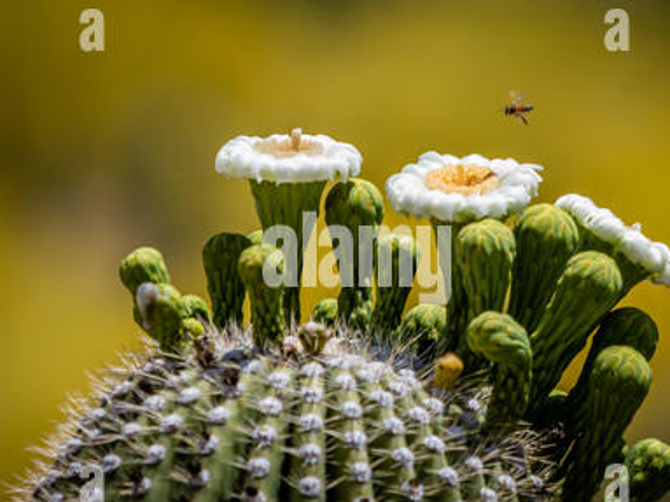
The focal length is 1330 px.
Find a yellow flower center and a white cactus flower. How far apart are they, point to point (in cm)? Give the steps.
Yellow flower center: at (462, 179), depth ~ 59.0 cm
White cactus flower: at (462, 188), depth ~ 58.1 cm
Gap in the image plane ~ 0.5 cm
Depth gap = 59.0 - 58.1 = 0.9 cm
Total distance = sqrt(gap in the image plane**2 + depth gap**2) = sqrt(0.5**2 + 0.9**2) = 1.0 cm
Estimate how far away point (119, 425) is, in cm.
54.4
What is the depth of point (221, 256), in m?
0.611
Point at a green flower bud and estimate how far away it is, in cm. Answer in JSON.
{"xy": [602, 425], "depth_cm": 56.3}
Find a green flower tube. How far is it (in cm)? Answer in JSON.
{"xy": [289, 186], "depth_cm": 58.8}
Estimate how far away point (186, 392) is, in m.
0.534
